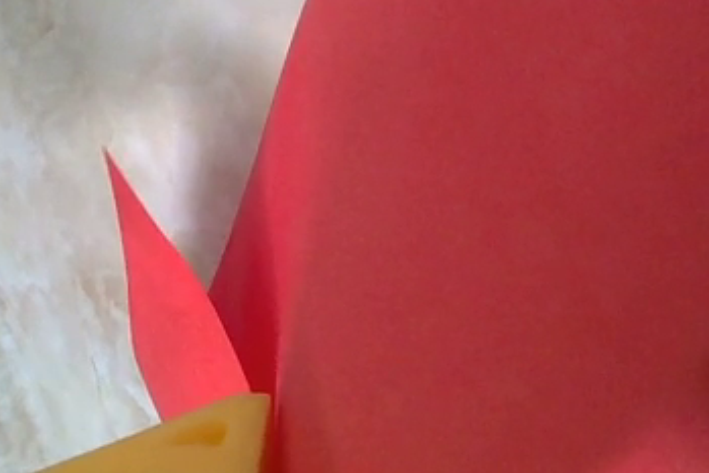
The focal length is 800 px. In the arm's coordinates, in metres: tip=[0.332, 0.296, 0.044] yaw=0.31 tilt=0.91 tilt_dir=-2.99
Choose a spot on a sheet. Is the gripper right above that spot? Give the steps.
Sheet: pixel (600, 39)
Going straight down, the gripper lands at: (467, 328)
Error right in the image ~ 0.017 m
Error up in the image ~ 0.045 m
Image right, in the arm's axes = (cos(yaw), sin(yaw)) = (cos(0.31), sin(0.31)) = (0.952, 0.305)
Image up, in the arm's axes = (-sin(yaw), cos(yaw)) = (-0.305, 0.952)
Move = error right * image right + error up * image up = 0.017 * (0.952, 0.305) + 0.045 * (-0.305, 0.952) = (0.002, 0.048) m
Target = tip + move = (0.332, 0.296) + (0.002, 0.048) = (0.334, 0.344) m
Length of the move = sqrt(0.002**2 + 0.048**2) = 0.048 m
Lined up (within 0.02 m)? 0.048 >= 0.02, so no
